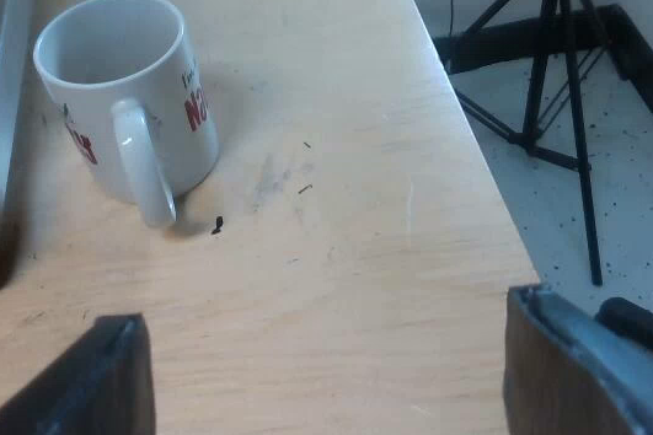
**Question:** Quick one: depth of the white mug? [cm] Number only.
**Answer:** 39

**Question:** Estimate the white mug's real width, not how big it looks in the image. [cm] Number only.
**Answer:** 8

**Question:** Length of the white mug (longest side)? [cm] Number only.
**Answer:** 12

